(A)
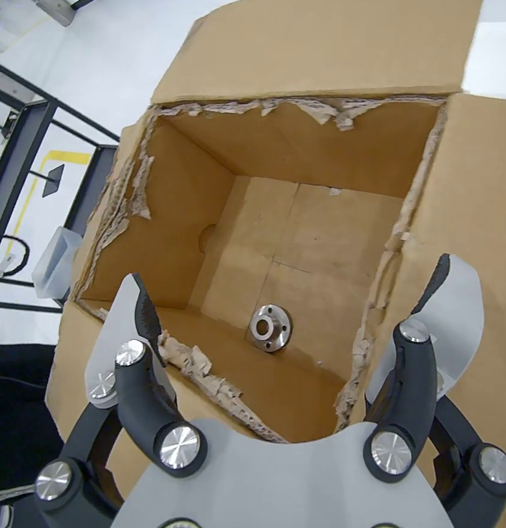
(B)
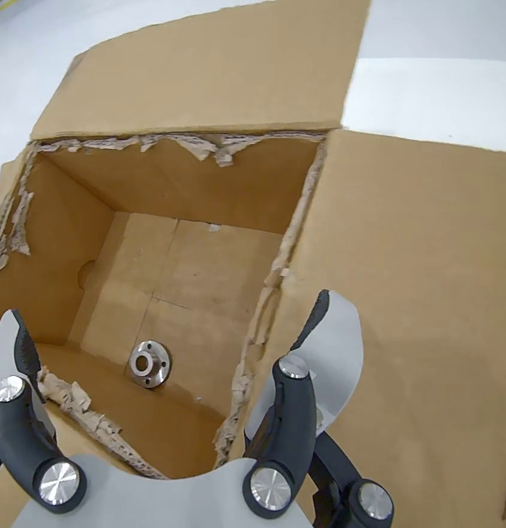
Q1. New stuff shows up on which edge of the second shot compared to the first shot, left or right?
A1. Right

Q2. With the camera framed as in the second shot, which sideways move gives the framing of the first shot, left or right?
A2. Left

